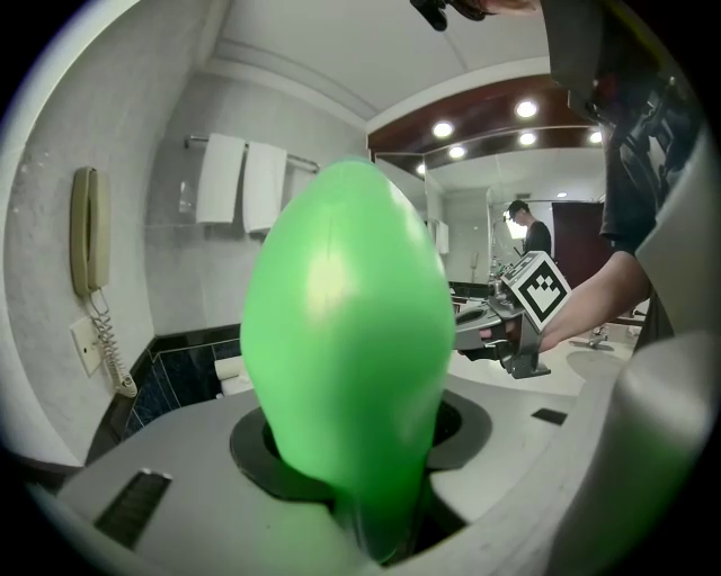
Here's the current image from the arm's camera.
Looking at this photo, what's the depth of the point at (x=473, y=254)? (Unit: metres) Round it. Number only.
2.04
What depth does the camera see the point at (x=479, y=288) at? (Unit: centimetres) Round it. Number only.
203
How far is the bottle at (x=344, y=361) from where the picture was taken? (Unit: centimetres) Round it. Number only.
4
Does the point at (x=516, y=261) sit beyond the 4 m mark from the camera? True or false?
false
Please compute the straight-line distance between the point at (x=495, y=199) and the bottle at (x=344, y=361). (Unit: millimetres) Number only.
2911
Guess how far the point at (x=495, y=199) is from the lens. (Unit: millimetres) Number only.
1868
